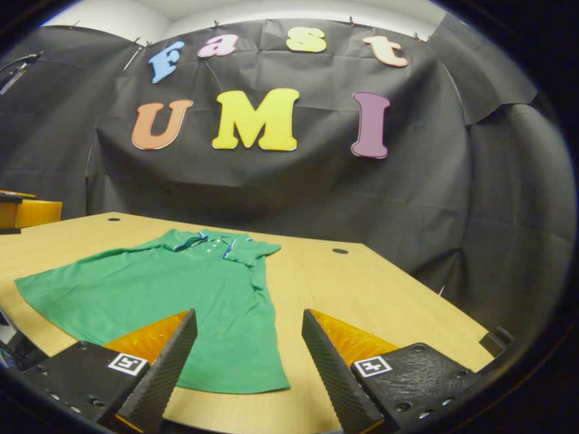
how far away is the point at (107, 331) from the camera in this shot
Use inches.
5.3 inches
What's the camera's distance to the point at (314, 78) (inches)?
28.9 inches
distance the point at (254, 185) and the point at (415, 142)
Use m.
0.691 meters
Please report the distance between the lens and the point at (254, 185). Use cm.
81.3 centimeters
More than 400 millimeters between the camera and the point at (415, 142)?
yes
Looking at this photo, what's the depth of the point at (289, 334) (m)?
0.224 meters
